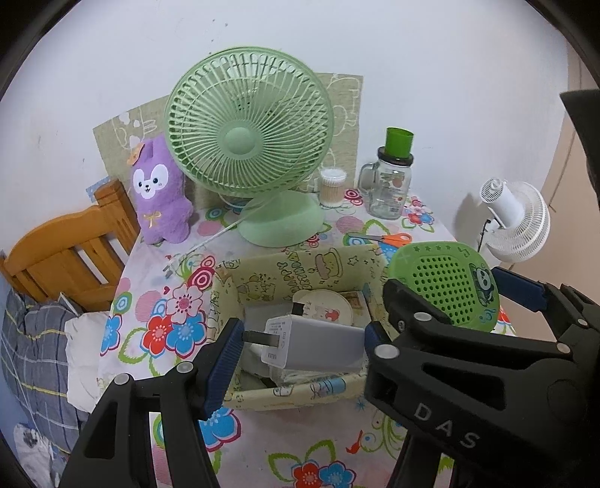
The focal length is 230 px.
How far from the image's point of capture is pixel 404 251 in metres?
0.137

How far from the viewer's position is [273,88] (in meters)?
0.189

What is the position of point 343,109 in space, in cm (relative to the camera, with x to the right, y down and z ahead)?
(8.8, -32.8, 41.0)

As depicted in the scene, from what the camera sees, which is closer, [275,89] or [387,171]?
[275,89]

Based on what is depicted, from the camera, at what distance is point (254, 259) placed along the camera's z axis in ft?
0.844

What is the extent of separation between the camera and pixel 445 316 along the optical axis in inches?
3.01

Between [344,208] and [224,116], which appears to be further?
[344,208]

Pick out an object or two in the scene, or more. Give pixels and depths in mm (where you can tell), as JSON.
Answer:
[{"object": "white charger plug", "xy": [315, 347], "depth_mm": 102}, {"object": "yellow cartoon-print storage box", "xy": [300, 262], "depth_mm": 270}, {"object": "wooden chair", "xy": [63, 255]}, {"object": "cotton-swab jar", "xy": [332, 185], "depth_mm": 456}, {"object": "purple plush", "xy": [157, 191], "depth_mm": 363}, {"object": "green desk fan", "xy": [251, 149], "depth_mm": 240}]

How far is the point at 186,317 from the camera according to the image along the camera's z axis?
0.318 m

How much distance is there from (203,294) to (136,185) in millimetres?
272

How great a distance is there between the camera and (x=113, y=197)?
378 millimetres

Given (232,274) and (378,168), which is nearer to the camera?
(232,274)

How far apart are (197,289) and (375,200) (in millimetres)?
377

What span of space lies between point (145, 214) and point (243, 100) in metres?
0.318

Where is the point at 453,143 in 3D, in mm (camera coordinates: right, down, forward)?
(436, -343, 496)

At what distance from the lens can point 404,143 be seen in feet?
1.132

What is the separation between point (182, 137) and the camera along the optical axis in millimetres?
226

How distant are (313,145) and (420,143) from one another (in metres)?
0.408
